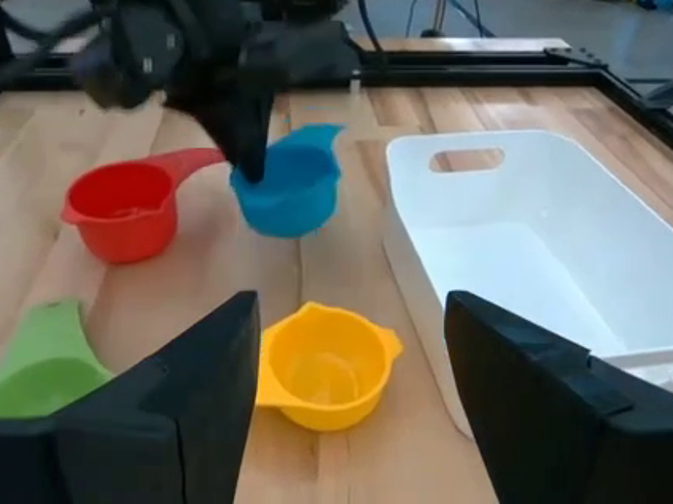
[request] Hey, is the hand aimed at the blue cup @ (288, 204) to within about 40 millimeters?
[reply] No
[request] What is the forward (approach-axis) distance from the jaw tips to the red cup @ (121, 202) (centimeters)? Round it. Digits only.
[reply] 29
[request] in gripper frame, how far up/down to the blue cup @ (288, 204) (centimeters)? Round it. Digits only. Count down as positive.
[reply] 5
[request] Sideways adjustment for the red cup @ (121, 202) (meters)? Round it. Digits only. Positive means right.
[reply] -0.16
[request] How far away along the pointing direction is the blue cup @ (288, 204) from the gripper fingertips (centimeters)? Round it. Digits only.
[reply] 22
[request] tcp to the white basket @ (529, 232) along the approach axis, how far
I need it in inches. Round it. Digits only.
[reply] 11
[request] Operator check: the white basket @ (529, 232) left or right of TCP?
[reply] right
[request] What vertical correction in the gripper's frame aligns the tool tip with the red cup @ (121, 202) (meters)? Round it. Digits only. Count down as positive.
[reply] 0.07
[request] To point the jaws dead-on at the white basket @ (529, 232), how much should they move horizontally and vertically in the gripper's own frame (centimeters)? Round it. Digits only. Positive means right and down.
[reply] 16, 10
